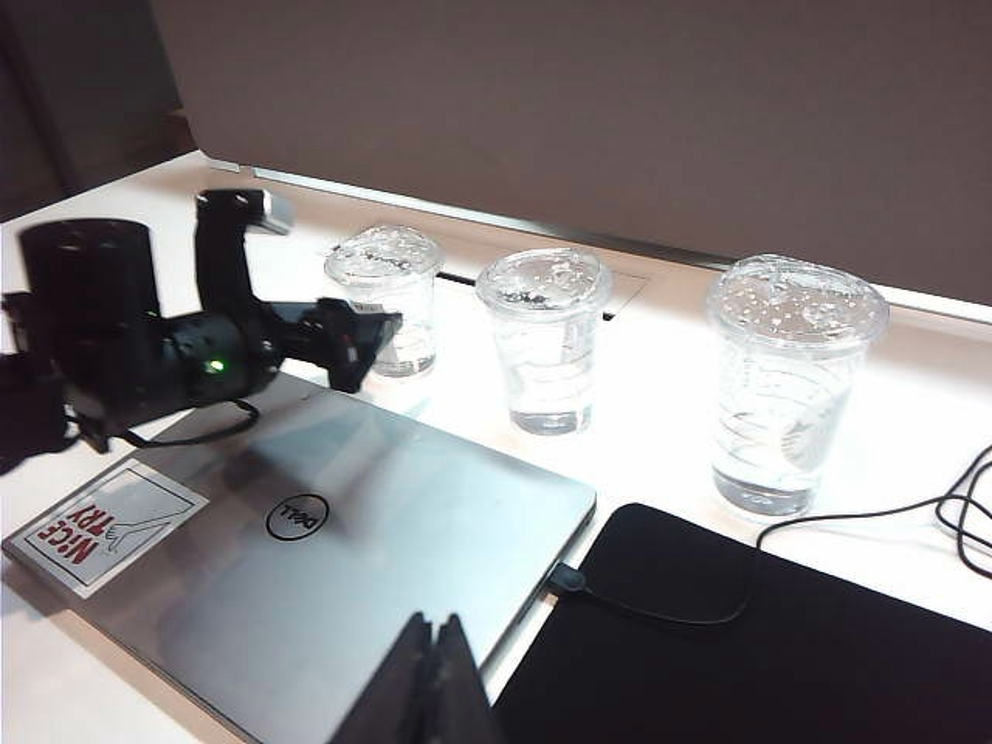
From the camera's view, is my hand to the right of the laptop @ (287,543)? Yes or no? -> Yes
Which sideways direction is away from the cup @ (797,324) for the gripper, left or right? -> Left
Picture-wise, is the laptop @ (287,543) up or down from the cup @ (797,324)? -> Down
